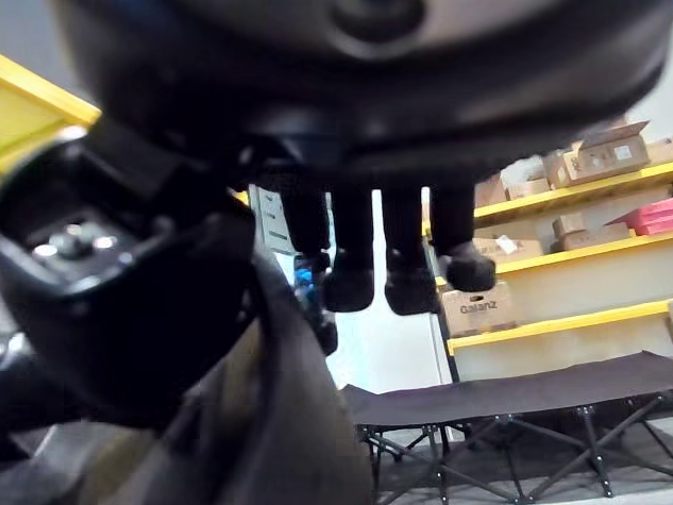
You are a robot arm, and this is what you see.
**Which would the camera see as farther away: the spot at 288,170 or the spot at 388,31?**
the spot at 288,170

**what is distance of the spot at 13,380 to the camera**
3.3 inches

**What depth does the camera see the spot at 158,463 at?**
2.7 inches

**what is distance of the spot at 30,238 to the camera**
2.4 inches

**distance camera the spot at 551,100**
2.0 inches

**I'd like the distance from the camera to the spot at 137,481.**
2.7 inches

